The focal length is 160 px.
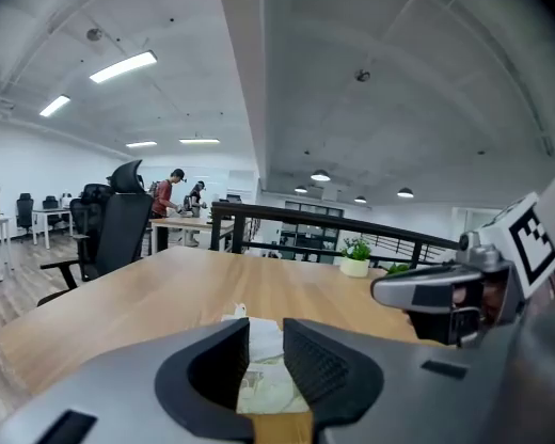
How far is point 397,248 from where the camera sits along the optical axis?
574.5 cm

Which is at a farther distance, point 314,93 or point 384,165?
point 384,165

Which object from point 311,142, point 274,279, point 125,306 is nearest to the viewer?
point 125,306

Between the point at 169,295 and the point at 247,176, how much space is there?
221.86 inches

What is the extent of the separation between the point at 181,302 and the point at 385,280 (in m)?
0.40

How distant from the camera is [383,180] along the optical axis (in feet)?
20.98

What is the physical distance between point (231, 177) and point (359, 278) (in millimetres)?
5601

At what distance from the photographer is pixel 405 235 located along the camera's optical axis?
1031 mm

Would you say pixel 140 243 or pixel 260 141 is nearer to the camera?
pixel 140 243

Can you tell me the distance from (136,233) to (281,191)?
725.2 cm

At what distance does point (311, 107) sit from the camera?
3.28 meters

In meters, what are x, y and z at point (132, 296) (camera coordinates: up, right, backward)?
(-0.172, -0.350, -0.279)

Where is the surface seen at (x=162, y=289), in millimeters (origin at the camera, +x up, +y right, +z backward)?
(-175, -305, -345)

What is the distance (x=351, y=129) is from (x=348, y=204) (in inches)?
175.65

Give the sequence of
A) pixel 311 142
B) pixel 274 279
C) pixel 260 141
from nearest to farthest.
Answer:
pixel 274 279 < pixel 260 141 < pixel 311 142

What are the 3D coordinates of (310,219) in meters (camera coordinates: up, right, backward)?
(0.018, 0.198, -0.975)

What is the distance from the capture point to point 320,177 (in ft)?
14.88

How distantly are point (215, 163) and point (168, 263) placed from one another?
18.349ft

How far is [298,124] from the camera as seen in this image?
3989mm

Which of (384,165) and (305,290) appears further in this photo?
(384,165)

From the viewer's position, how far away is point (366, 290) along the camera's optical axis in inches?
20.96

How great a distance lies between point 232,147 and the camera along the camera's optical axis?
5074 mm

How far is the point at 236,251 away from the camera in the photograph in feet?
3.27
